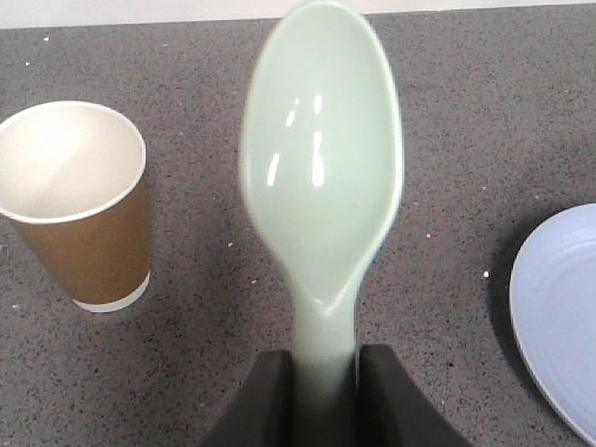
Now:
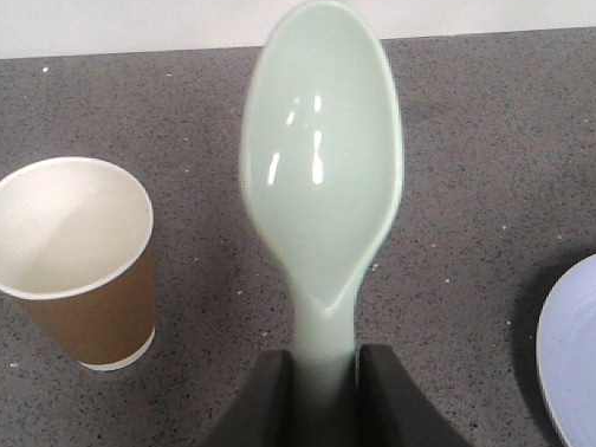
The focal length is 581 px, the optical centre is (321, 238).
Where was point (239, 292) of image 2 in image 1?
[230, 244]
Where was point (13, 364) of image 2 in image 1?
[15, 306]
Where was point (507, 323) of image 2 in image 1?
[485, 274]
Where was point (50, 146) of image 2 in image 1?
hidden
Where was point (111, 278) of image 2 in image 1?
[107, 206]
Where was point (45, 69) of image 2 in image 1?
[46, 38]
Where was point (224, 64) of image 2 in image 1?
[217, 35]
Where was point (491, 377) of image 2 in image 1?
[468, 322]
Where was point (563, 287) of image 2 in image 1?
[537, 240]
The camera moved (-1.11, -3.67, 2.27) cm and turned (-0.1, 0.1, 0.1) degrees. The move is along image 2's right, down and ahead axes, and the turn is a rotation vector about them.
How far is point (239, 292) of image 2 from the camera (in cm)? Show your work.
Match in image 1: (230, 244)
Lens distortion: small
Without the rotation = (230, 244) rotated by (0.1, -0.1, -0.1) degrees = (229, 243)
Disparity in y = 243 - 292 = -49 px
Pixels from centre = 243 - 238 = 5 px
Depth = (focal length * move down - pixels from centre * move ahead) / disparity = (581 * (-3.67) - 5 * 2.27) / (-49) = (-2132.27 - 11.35) / (-49) = -2143.62 / (-49) = 43.7 cm
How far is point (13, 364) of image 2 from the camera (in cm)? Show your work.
Match in image 1: (15, 306)
Lens distortion: small
Without the rotation = (15, 306) rotated by (0.1, -0.1, -0.1) degrees = (14, 306)
Disparity in y = 306 - 364 = -58 px
Pixels from centre = 306 - 238 = 68 px
Depth = (focal length * move down - pixels from centre * move ahead) / disparity = (581 * (-3.67) - 68 * 2.27) / (-58) = (-2132.27 - 154.36) / (-58) = -2286.63 / (-58) = 39.4 cm
